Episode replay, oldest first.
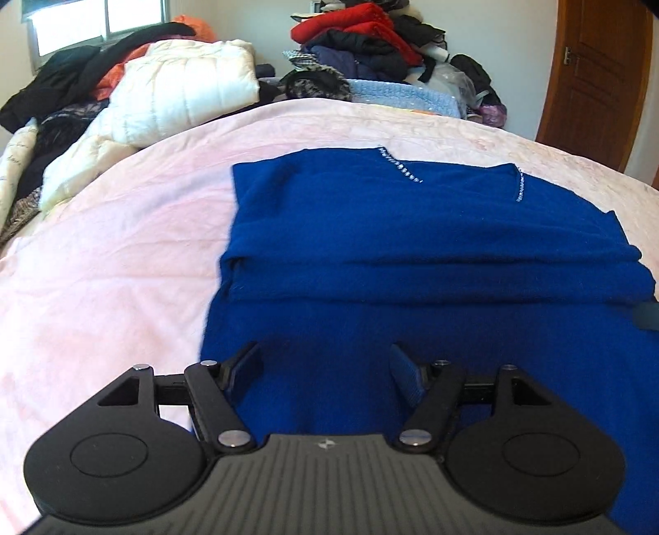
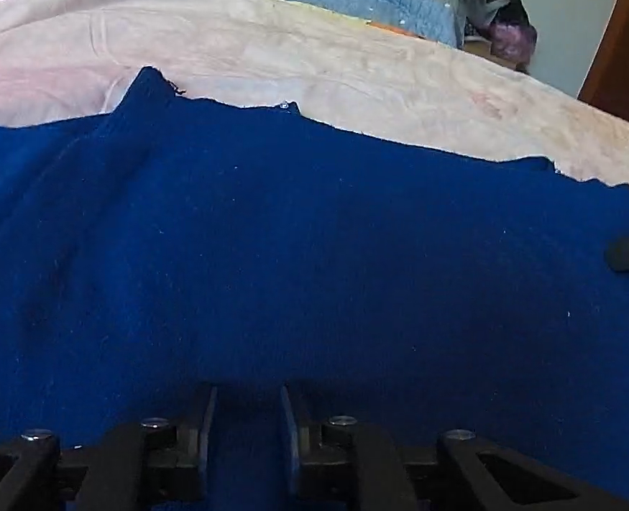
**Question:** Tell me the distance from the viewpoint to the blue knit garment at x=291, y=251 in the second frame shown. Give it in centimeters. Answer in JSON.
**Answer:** {"value_cm": 20.7}

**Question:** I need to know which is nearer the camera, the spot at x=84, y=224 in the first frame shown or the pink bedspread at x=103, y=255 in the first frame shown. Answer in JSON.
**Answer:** {"value": "pink bedspread at x=103, y=255 in the first frame shown"}

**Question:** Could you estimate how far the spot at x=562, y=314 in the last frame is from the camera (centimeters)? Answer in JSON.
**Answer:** {"value_cm": 21.9}

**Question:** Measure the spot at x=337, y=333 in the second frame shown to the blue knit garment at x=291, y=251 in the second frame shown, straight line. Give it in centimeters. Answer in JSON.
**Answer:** {"value_cm": 4.1}

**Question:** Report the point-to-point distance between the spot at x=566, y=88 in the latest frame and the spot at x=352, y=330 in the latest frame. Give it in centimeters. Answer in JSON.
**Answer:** {"value_cm": 227.1}

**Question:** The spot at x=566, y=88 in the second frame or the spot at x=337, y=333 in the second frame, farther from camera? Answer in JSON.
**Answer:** {"value": "spot at x=566, y=88 in the second frame"}

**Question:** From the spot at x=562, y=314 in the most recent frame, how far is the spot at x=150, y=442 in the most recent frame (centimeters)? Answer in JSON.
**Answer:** {"value_cm": 18.9}

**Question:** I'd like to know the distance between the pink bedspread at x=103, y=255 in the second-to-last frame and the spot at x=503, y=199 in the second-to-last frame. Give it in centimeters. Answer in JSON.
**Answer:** {"value_cm": 40.5}

